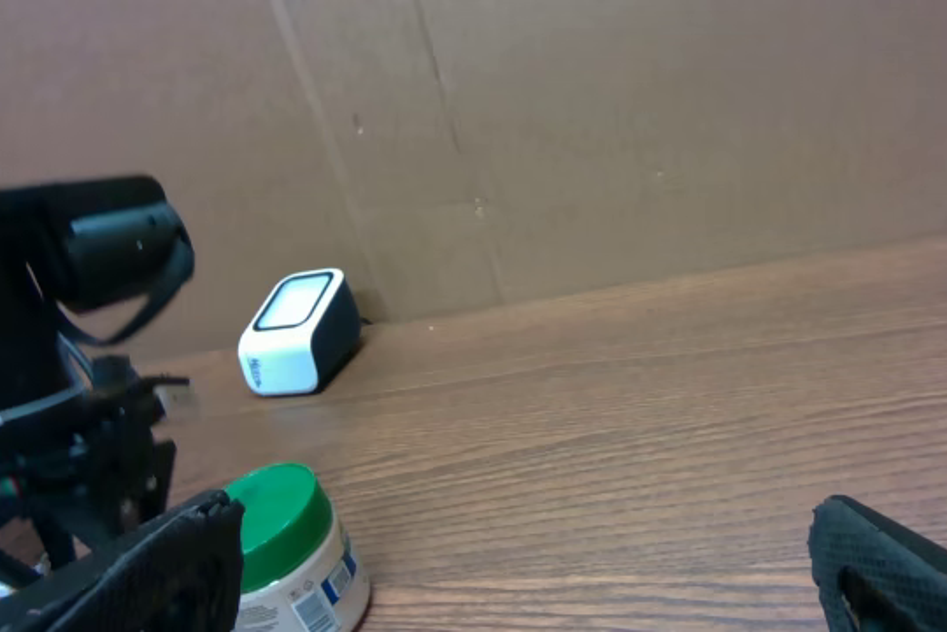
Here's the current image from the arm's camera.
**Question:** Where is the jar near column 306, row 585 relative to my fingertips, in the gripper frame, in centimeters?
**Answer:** left 11.5; down 16.4; forward 12.3

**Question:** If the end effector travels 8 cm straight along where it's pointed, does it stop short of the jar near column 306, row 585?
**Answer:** Yes.

